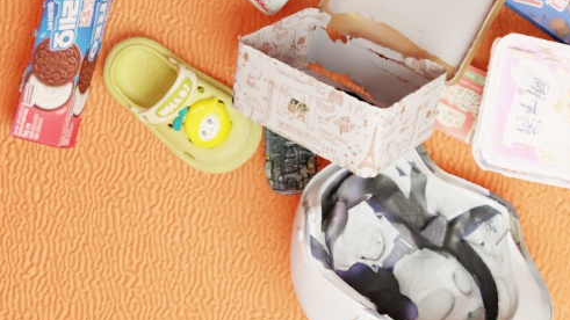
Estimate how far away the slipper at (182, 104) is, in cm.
110.5
